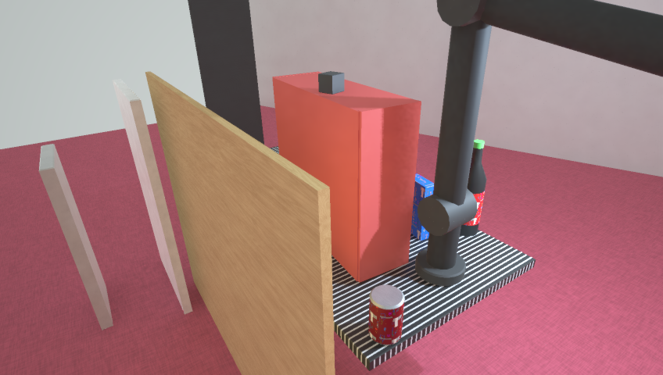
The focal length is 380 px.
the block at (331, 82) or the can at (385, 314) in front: The can
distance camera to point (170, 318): 1778 millimeters
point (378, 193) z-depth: 917 millimeters
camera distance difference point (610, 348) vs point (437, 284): 587 millimeters
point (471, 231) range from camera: 1181 millimeters
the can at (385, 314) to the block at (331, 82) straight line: 563 millimeters
